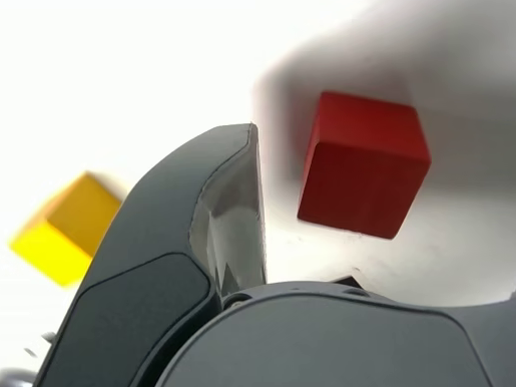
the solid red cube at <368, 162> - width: 4.1 cm
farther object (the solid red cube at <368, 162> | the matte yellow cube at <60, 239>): the matte yellow cube
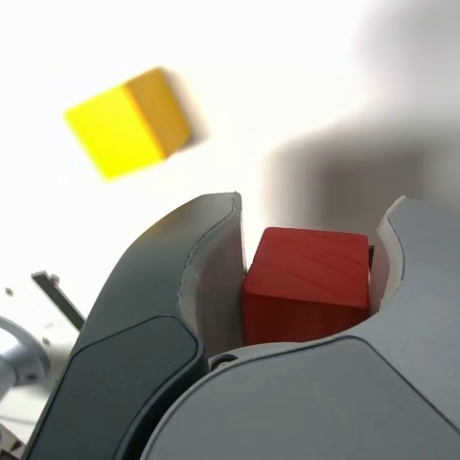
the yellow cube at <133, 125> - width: 3.7 cm
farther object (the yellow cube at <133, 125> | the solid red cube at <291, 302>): the yellow cube
